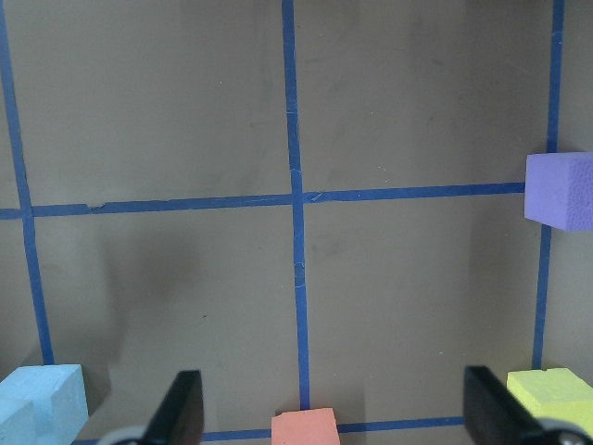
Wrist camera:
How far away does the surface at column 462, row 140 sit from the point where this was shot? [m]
0.39 m.
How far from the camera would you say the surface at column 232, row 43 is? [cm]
37 cm.
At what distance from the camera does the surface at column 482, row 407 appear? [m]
0.13 m.
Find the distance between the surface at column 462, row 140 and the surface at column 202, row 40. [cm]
25 cm.
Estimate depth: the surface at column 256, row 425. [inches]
17 in.
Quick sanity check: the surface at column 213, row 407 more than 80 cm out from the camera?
No.
